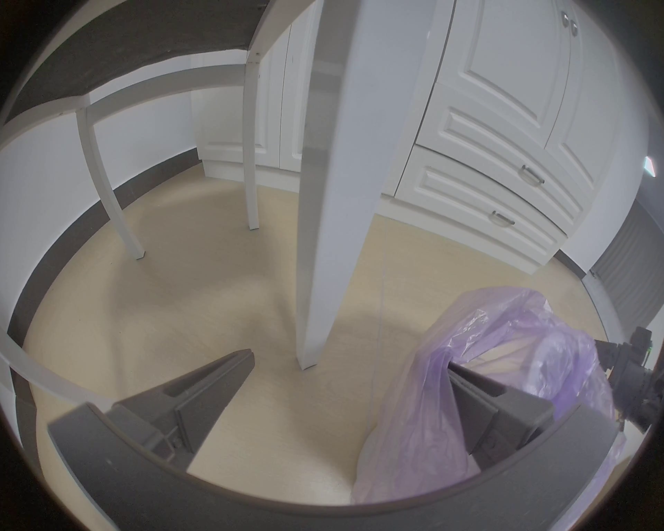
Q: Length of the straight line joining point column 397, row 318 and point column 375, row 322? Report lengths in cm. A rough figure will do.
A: 5cm
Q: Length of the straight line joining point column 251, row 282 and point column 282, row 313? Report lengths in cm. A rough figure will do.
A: 10cm
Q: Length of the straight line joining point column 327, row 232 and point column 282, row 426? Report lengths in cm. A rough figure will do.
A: 27cm
